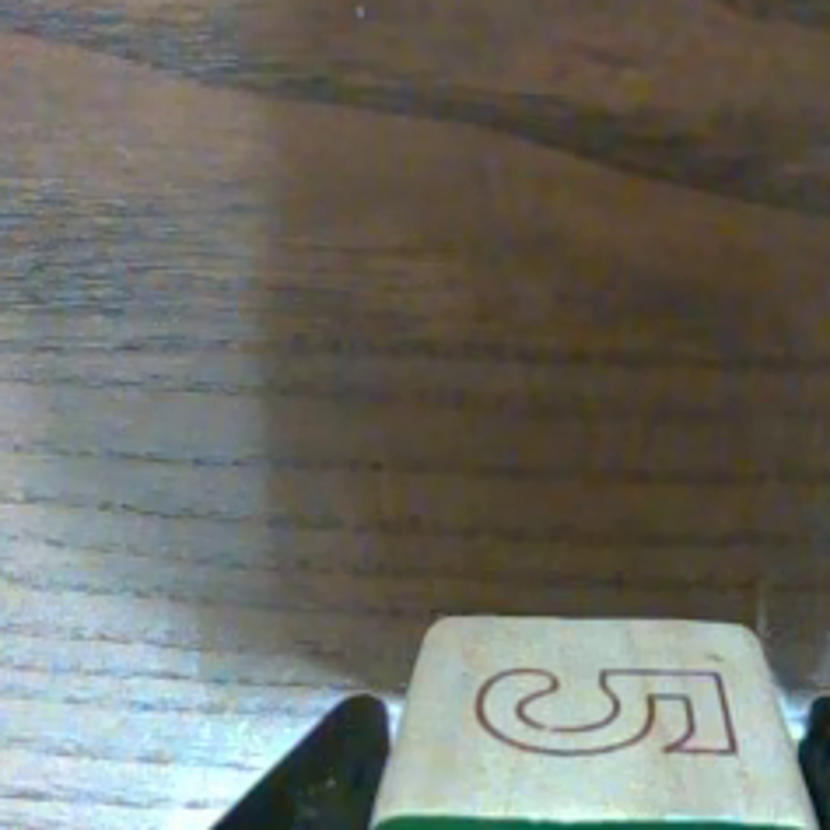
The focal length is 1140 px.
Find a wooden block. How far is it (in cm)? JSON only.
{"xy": [593, 817], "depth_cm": 7.3}
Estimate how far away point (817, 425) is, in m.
0.099
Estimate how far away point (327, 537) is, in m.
0.101
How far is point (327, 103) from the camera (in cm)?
9.3
